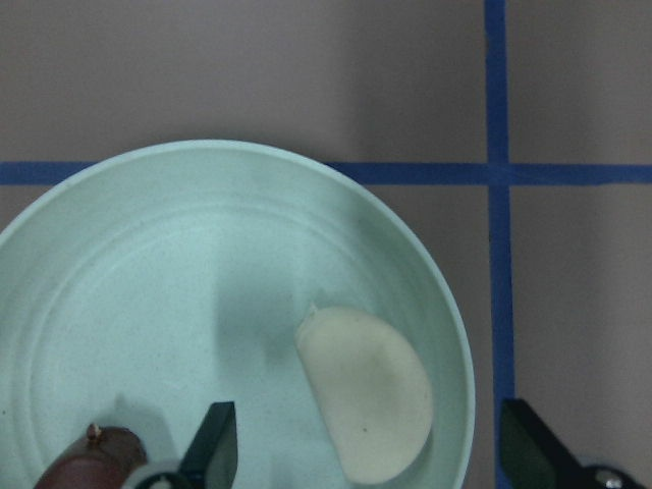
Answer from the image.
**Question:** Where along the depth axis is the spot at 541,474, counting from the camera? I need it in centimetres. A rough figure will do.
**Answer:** 12

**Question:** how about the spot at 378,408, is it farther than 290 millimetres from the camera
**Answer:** no

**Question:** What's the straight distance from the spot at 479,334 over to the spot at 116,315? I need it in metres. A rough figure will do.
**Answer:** 0.16

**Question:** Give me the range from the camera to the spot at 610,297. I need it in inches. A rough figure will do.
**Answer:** 8

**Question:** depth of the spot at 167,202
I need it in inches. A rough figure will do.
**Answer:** 8

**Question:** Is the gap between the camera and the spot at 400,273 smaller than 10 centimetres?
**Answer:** no

